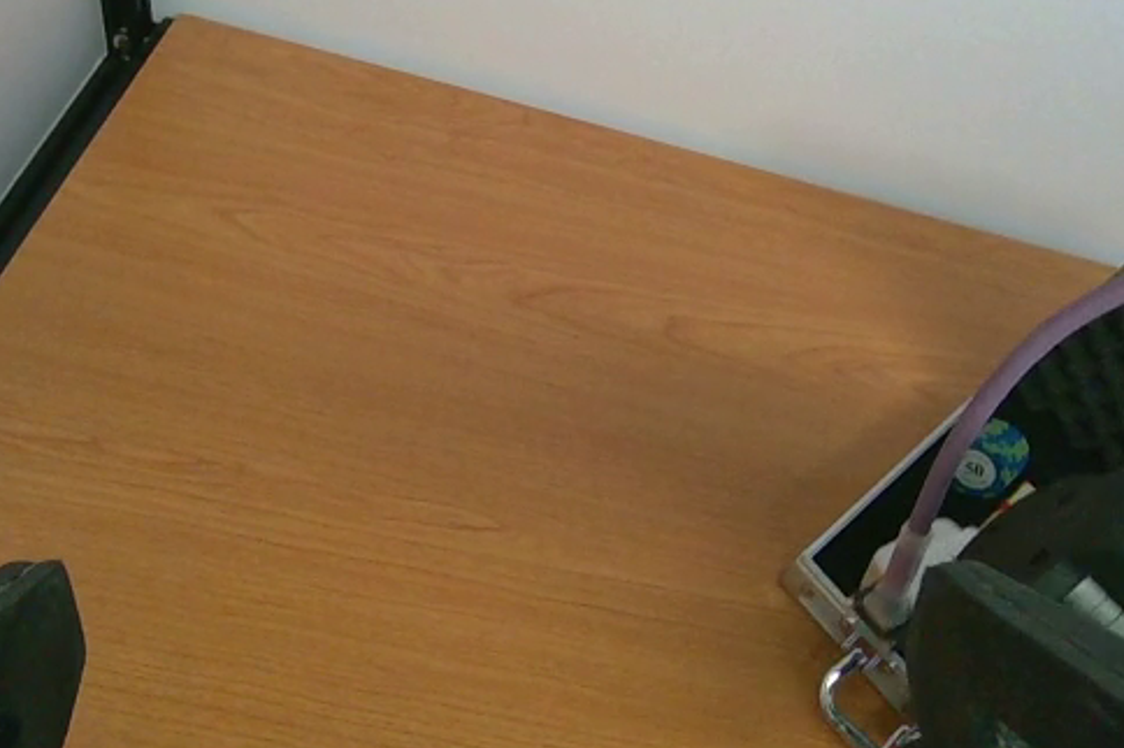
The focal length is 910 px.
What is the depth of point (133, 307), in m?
0.544
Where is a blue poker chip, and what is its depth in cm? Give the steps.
Pixel: (995, 461)
Edges: (970, 496), (1018, 430)
Span in pixels = sqrt((1018 - 970)**2 + (496 - 430)**2) = 82 px
True span ~ 5.4 cm
Depth = focal length * true span / span in pixels = 910 * 5.4 / 82 = 59.9 cm
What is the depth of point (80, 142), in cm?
67.4
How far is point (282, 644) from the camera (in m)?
0.442
